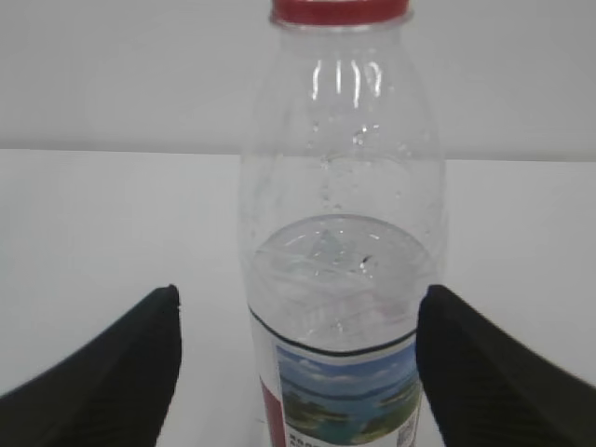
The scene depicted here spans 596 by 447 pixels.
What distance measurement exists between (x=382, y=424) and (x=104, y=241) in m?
0.287

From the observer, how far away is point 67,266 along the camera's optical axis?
0.346 metres

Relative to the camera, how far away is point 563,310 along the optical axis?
28.3 cm

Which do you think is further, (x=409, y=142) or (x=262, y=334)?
(x=409, y=142)

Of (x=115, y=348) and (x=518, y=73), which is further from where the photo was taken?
(x=518, y=73)

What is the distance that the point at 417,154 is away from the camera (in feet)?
1.474

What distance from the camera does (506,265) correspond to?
0.318 m

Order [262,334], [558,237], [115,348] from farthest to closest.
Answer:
[558,237]
[262,334]
[115,348]

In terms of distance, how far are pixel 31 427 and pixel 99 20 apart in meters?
0.430

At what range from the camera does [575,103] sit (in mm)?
408

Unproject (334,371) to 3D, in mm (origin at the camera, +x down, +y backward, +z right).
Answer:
(48, -135, 10)

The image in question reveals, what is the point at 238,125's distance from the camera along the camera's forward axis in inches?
18.21

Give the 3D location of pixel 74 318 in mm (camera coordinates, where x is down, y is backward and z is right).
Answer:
(74, -304, -148)

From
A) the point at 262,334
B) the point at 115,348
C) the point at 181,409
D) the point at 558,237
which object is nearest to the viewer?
the point at 115,348

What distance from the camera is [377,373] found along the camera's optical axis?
0.139 m

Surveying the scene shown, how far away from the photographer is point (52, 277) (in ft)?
1.106

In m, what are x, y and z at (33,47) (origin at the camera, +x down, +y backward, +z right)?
(-0.152, -0.439, -0.255)

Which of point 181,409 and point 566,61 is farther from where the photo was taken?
point 566,61

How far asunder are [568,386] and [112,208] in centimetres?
39.3

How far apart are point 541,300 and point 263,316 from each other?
22.7 cm

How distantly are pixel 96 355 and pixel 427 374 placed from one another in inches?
2.90

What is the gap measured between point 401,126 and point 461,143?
0.199ft

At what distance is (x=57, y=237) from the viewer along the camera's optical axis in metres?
0.377
